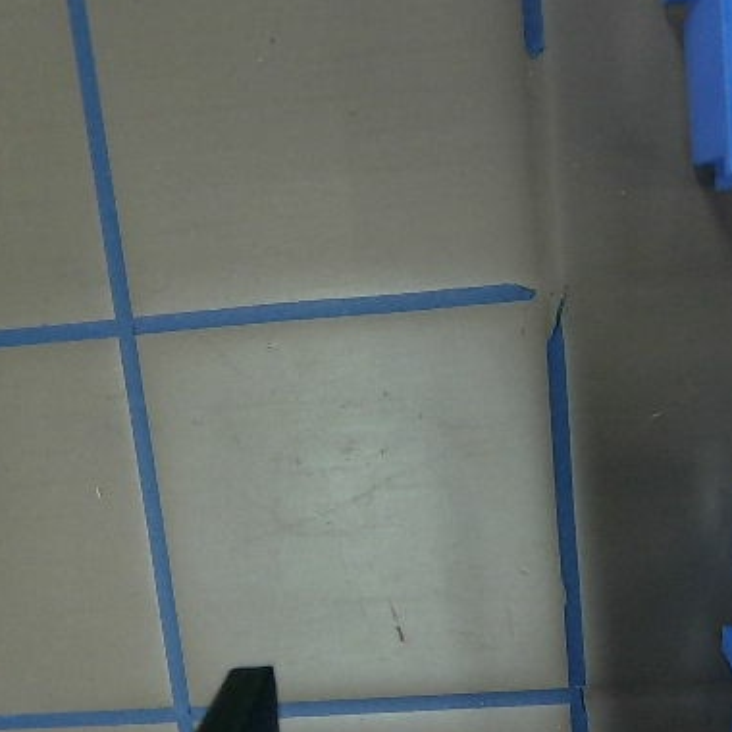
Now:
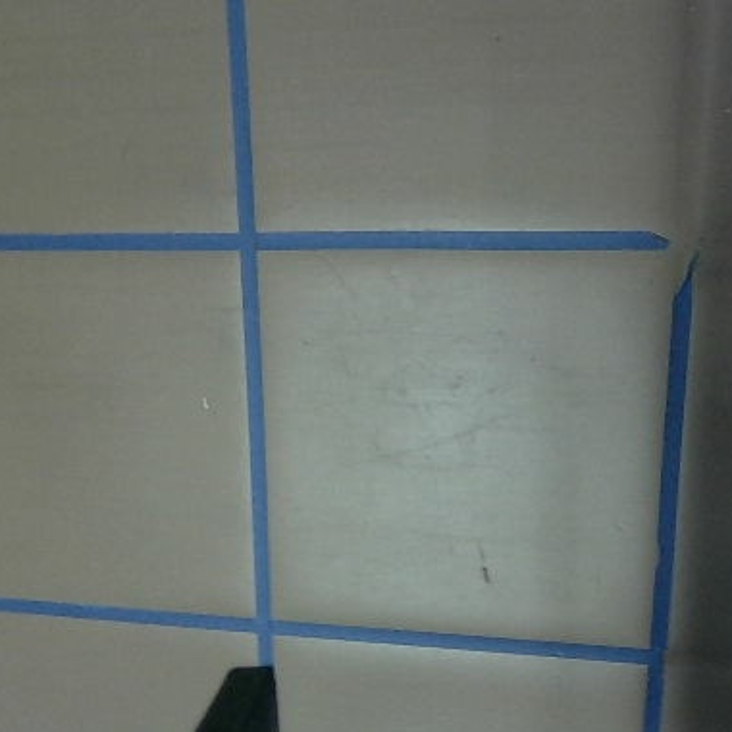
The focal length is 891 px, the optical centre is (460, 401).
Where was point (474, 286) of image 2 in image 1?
[356, 351]
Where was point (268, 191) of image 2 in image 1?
[143, 278]
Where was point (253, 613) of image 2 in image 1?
[170, 702]
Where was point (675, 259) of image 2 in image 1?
[543, 307]
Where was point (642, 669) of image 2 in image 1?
[564, 709]
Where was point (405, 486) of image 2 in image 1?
[309, 555]
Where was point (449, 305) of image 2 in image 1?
[334, 372]
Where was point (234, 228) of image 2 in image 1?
[110, 315]
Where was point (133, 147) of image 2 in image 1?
[3, 247]
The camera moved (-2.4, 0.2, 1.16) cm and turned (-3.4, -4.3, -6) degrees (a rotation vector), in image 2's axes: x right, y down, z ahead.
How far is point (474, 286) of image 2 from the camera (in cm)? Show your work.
In image 1: (356, 351)
Lens distortion: small
Without the rotation = (356, 351) rotated by (3.4, 4.3, 6) degrees = (431, 291)
Parallax in x = 431 - 474 = -43 px
Pixels from centre = 431 - 460 = -29 px
Depth = (focal length * move right - pixels from centre * move ahead) / parallax = (891 * (-2.4) - (-29) * 1.16) / (-43) = (-2138.4 - (-33.64)) / (-43) = -2104.76 / (-43) = 48.9 cm
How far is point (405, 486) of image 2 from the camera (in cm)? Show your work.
In image 1: (309, 555)
Lens distortion: small
Without the rotation = (309, 555) rotated by (3.4, 4.3, 6) degrees = (366, 487)
Parallax in x = 366 - 405 = -39 px
Pixels from centre = 366 - 460 = -94 px
Depth = (focal length * move right - pixels from centre * move ahead) / parallax = (891 * (-2.4) - (-94) * 1.16) / (-39) = (-2138.4 - (-109.04)) / (-39) = -2029.36 / (-39) = 52.0 cm
